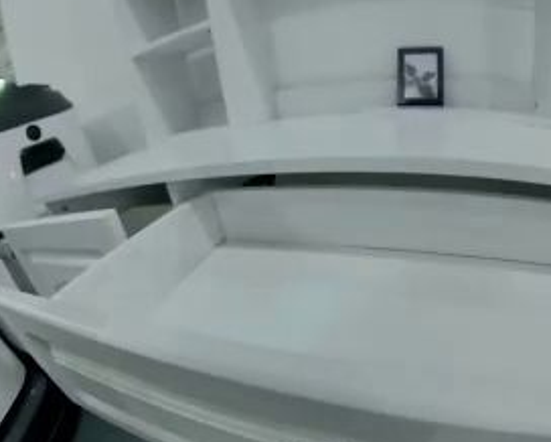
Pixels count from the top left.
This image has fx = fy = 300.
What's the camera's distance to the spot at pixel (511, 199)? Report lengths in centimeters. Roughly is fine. 29 centimeters
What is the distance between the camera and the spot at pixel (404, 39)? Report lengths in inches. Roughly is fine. 29 inches
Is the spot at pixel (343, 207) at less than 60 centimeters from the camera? Yes
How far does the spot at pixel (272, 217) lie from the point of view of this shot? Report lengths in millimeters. 443 millimeters
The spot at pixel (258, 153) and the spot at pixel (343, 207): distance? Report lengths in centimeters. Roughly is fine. 13 centimeters
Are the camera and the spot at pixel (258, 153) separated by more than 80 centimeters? No
